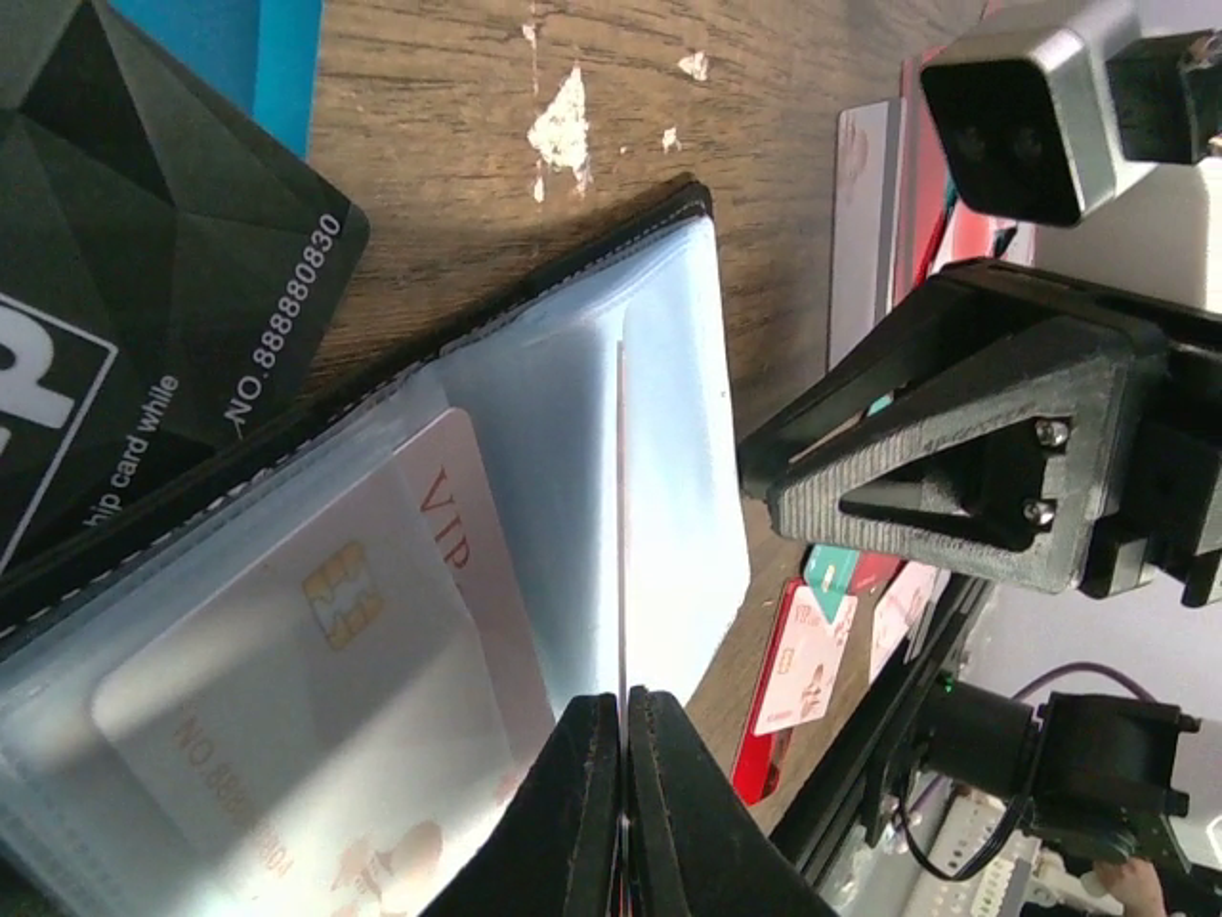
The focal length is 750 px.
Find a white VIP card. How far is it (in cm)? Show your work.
Location: (312, 730)
Opposite edges: (189, 840), (479, 631)
Size in pixels = sqrt((479 - 189)^2 + (840 - 631)^2) = 357 px
Physical size: about 4.3 cm
Depth = focal length * physical size / size in pixels = 750 * 4.3 / 357 = 9.0 cm
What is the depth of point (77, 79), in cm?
6.8
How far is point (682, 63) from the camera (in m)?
0.143
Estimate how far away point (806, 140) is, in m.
0.193
